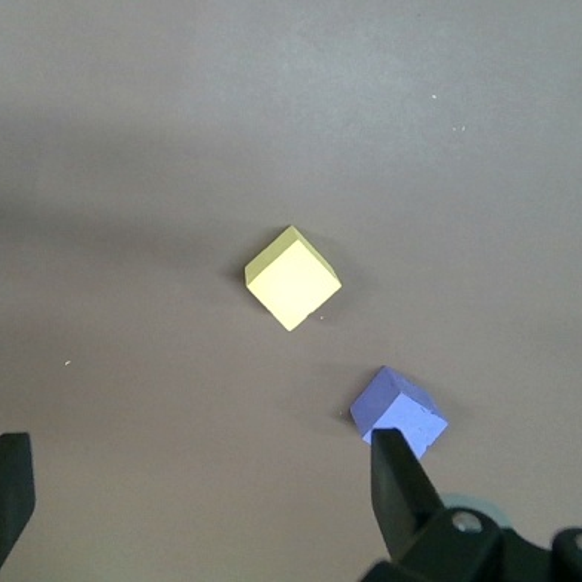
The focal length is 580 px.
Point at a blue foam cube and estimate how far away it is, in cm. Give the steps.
Pixel: (394, 403)
Endpoints: (364, 391), (431, 445)
Size in pixels = sqrt((431 - 364)^2 + (445 - 391)^2) = 86 px
Actual size: about 7.8 cm
Distance = focal length * actual size / size in pixels = 580 * 7.8 / 86 = 52.6 cm
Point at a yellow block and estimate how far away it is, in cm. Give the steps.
Pixel: (291, 278)
Endpoints: (264, 249), (317, 307)
Size in pixels = sqrt((317 - 264)^2 + (307 - 249)^2) = 79 px
Actual size: about 7.1 cm
Distance = focal length * actual size / size in pixels = 580 * 7.1 / 79 = 52.1 cm
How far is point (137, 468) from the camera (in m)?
0.607
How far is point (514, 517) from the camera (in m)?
0.626
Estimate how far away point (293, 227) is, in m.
0.548
